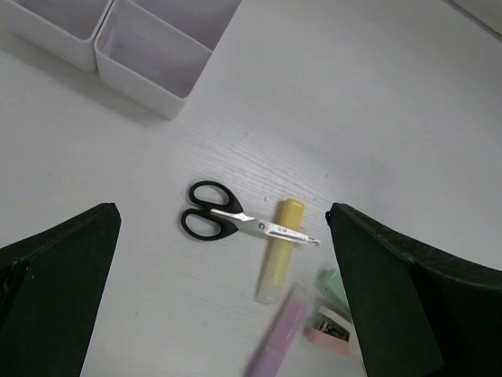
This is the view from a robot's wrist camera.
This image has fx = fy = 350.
Quick check: is the yellow highlighter @ 280,250 to the left of the end effector?
=> No.
Where is the white organizer box @ 143,15 vertically in the frame compared to the yellow highlighter @ 280,250, up or down?
=> Up.
Hey, is the white organizer box @ 143,15 off to the right of your fingertips?
=> No.
From the camera's view, is my hand to the right of the pink highlighter @ 264,370?
=> No.
If the yellow highlighter @ 280,250 is your reference, is the pink highlighter @ 264,370 up or down in this image?
=> Down.
